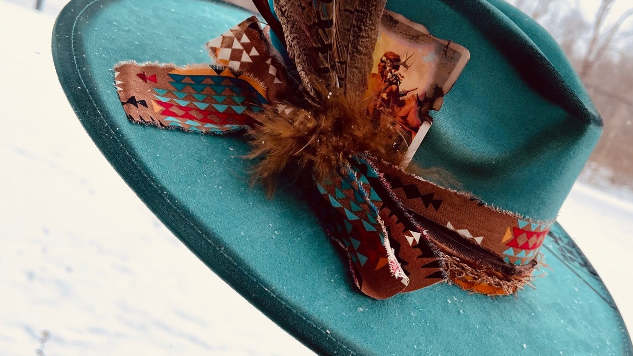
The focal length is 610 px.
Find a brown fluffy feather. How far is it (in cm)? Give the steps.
Position in the image: (321, 137)
Opposite edges: (251, 147), (397, 128)
Apparent span = sqrt((397 - 251)^2 + (147 - 128)^2) = 147 px
Real span: about 7.9 cm
Distance = focal length * real span / apparent span = 610 * 7.9 / 147 = 32.8 cm
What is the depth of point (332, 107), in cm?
32.7
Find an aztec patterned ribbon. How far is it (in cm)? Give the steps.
Position in the image: (360, 193)
Opposite edges: (125, 62), (519, 286)
Apparent span = sqrt((519 - 125)^2 + (286 - 62)^2) = 453 px
Real span: about 25.3 cm
Distance = focal length * real span / apparent span = 610 * 25.3 / 453 = 34.1 cm
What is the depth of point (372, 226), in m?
0.311
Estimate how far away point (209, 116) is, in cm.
34.4
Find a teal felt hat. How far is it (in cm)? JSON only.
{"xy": [347, 146], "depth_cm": 32.7}
